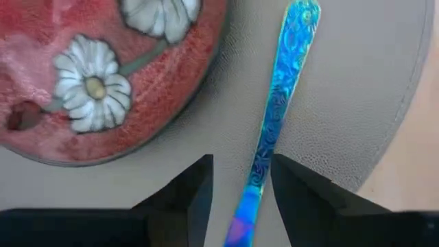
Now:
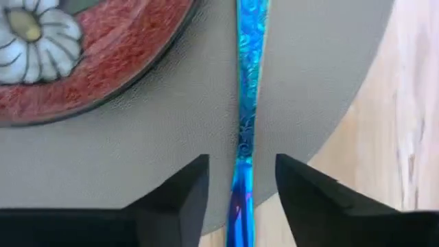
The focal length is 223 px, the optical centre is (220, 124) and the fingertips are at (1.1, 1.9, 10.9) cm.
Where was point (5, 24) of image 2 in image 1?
[84, 89]
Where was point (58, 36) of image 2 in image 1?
[116, 93]
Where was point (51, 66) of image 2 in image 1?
[110, 117]
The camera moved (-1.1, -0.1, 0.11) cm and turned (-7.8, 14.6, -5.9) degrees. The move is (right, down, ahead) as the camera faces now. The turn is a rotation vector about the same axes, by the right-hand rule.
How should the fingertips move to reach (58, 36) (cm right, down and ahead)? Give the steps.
In image 1: (116, 93)
Lens distortion: small, but the point shifts too little to triangulate reliably
Depth ≈ 11.2 cm
Right of the camera ≈ -8.3 cm
Down from the camera ≈ -4.5 cm
Offset = (right, down, depth) - fingertips = (-8.3, -4.5, 11.2) - (1.1, 1.9, 10.9) = (-9.4, -6.4, 0.3) cm
Is that point where the fingertips would close? no
